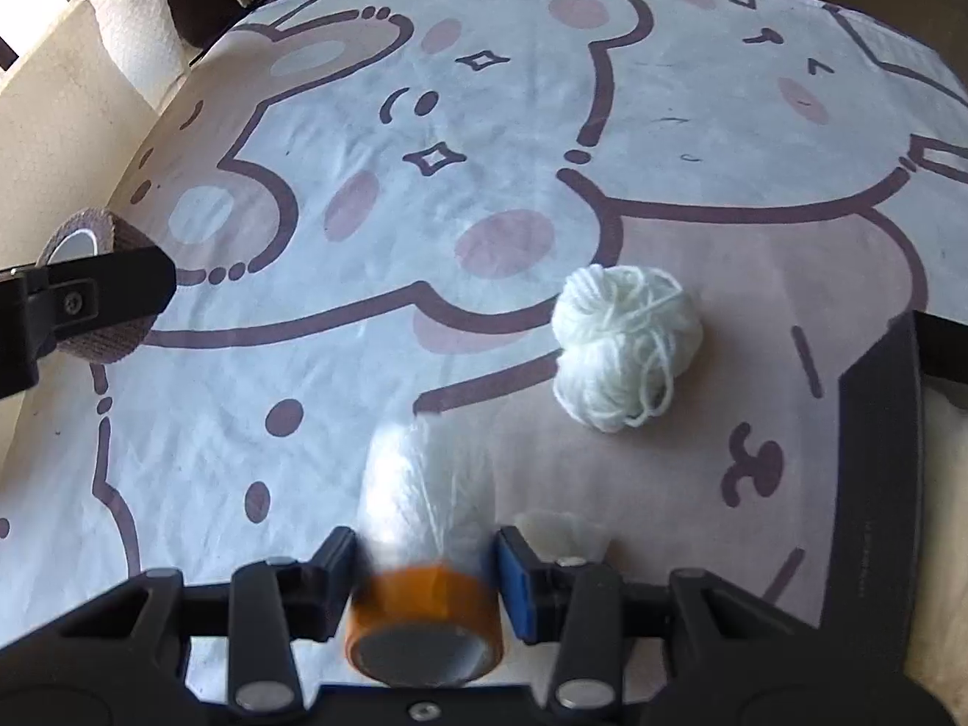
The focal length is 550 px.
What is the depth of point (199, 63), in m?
0.44
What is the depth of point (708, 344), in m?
0.23
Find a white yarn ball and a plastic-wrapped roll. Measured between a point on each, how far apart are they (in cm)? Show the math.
White yarn ball: pixel (628, 330), depth ≈ 19.5 cm
Plastic-wrapped roll: pixel (424, 625), depth ≈ 11.4 cm
Offset in the image plane ≈ 10.8 cm
Depth offset = 19.5 - 11.4 = 8.1 cm
Straight-line distance = √(offset in the image plane² + depth offset²) = √(10.8² + 8.1²) = 13.5 cm
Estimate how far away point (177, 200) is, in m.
0.35
